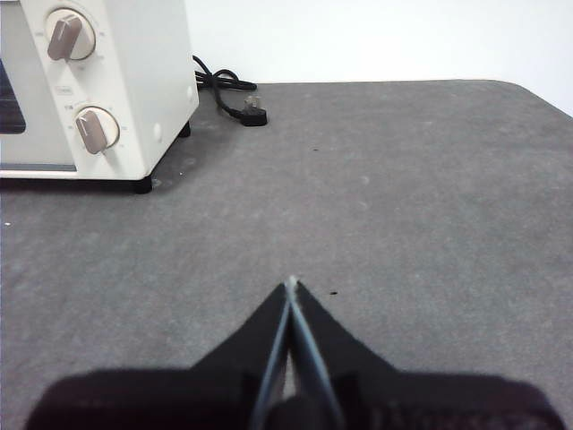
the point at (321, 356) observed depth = 84 mm
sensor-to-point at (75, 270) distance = 312 mm
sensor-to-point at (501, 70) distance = 722 mm
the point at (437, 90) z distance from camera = 688 mm
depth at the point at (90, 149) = 340 mm
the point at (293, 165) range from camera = 459 mm
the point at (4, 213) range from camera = 375 mm
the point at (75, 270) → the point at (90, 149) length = 101 mm
